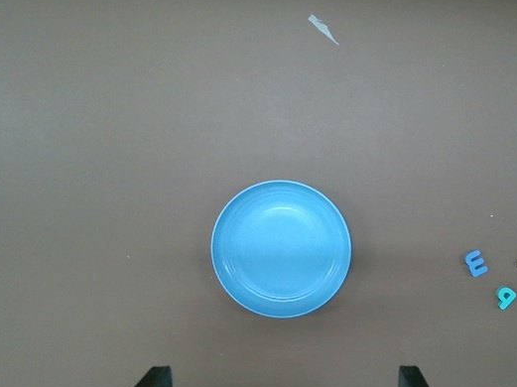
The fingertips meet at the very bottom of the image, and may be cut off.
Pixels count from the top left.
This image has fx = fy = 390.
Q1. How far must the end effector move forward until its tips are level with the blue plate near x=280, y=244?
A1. about 400 mm

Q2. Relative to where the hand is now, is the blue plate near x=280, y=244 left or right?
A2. left

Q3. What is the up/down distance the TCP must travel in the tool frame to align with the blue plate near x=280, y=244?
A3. 5 mm up

